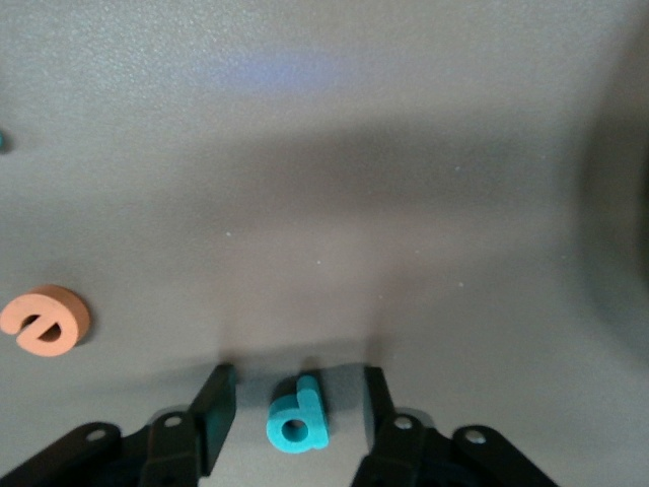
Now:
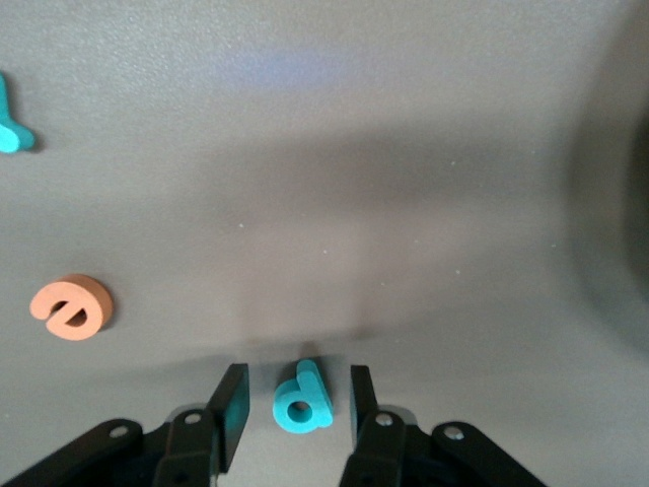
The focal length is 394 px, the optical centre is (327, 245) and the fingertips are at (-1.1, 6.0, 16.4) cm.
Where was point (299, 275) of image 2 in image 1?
[291, 287]
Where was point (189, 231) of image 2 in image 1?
[171, 240]
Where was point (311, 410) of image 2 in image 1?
[307, 429]
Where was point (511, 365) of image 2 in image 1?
[517, 382]
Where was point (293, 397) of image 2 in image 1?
[288, 415]
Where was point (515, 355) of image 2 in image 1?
[521, 372]
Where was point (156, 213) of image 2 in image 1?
[136, 220]
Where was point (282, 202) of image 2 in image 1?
[272, 209]
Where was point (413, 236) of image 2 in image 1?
[413, 247]
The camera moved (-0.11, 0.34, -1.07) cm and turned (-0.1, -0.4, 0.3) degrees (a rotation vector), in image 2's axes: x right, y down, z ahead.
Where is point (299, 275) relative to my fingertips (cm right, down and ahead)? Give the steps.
Same point in image 1: (291, 287)
Lens distortion: small
Corrected for the turn = (291, 287) rotated by (0.1, 0.4, -0.3) degrees = (294, 286)
Parallax in y = 286 - 275 = 11 px
Pixels from centre = 286 - 245 = 41 px
Depth = (focal length · move down - pixels from centre · move ahead) / parallax = (394 · 0.34 - 41 · (-1.07)) / 11 = (133.96 - (-43.87)) / 11 = 177.83 / 11 = 16.2 cm
Right of the camera = (x - centre x) · depth / focal length = (299 - 327) · 16.2 / 394 = -1.2 cm
Down from the camera = (y - centre y) · depth / focal length = (275 - 245) · 16.2 / 394 = 1.2 cm
Offset = (right, down, depth) - fingertips = (-1.2, 1.2, 16.2) - (-1.1, 6.0, 16.4) = (-0.1, -4.8, -0.2) cm
Would the fingertips close on that exact spot? no
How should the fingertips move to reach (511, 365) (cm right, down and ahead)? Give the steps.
Same point in image 1: (517, 382)
Lens distortion: small
Corrected for the turn = (517, 382) rotated by (0.1, 0.4, -0.3) degrees = (521, 381)
Parallax in y = 381 - 365 = 16 px
Pixels from centre = 381 - 245 = 136 px
Depth = (focal length · move down - pixels from centre · move ahead) / parallax = (394 · 0.34 - 136 · (-1.07)) / 16 = (133.96 - (-145.52)) / 16 = 279.48 / 16 = 17.5 cm
Right of the camera = (x - centre x) · depth / focal length = (511 - 327) · 17.5 / 394 = 8.2 cm
Down from the camera = (y - centre y) · depth / focal length = (365 - 245) · 17.5 / 394 = 5.3 cm
Offset = (right, down, depth) - fingertips = (8.2, 5.3, 17.5) - (-1.1, 6.0, 16.4) = (9.3, -0.7, 1.1) cm
Would the fingertips close on that exact spot? no
